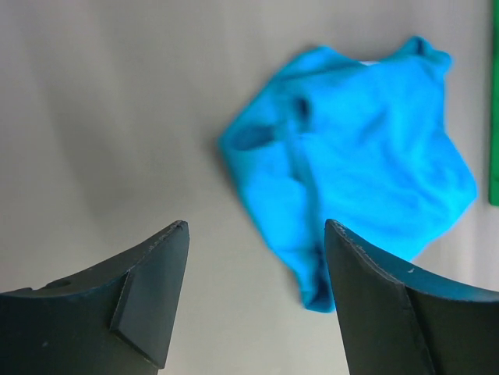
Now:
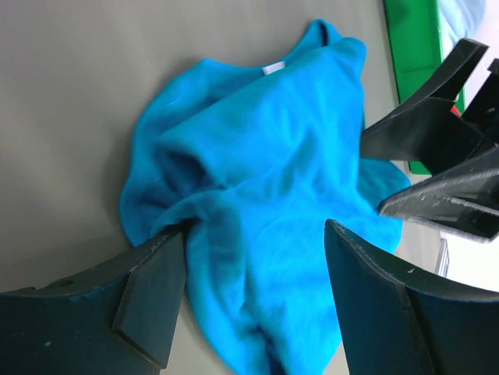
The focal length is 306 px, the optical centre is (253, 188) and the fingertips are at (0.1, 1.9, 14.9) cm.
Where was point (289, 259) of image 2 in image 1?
[348, 201]
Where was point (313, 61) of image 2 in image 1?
[402, 61]
